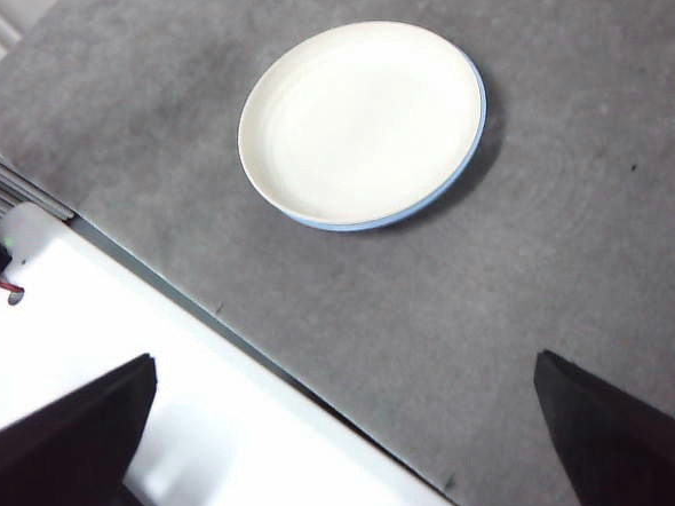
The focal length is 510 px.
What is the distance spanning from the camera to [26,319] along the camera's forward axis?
1.586 feet

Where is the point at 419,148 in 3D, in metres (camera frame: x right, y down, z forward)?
(0.066, -0.085, 0.415)

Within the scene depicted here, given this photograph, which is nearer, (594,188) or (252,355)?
(594,188)

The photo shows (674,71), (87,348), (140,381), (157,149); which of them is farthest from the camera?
(157,149)

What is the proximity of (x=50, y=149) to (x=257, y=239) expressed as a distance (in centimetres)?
30.7

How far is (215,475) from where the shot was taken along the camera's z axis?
365mm

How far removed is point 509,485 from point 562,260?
14.8 centimetres

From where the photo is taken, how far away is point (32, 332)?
1.559ft

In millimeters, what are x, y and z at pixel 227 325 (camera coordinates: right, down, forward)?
(-88, 58, 414)

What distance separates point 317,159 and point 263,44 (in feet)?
0.600

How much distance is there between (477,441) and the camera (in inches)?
12.65

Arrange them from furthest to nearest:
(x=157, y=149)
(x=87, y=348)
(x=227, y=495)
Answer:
(x=157, y=149)
(x=87, y=348)
(x=227, y=495)

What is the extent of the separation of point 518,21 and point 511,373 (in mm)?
308

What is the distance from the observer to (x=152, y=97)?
56.4 centimetres

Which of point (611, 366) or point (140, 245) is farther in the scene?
point (140, 245)

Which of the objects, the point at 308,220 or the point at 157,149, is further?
the point at 157,149

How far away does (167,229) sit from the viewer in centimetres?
47.9

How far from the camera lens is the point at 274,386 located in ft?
1.241

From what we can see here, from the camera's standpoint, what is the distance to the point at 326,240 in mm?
420

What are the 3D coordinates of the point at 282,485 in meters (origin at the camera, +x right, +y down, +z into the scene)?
(-0.037, 0.155, 0.347)

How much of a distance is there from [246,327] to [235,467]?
0.100 meters

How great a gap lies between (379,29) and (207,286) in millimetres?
272

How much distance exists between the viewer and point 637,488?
0.282ft
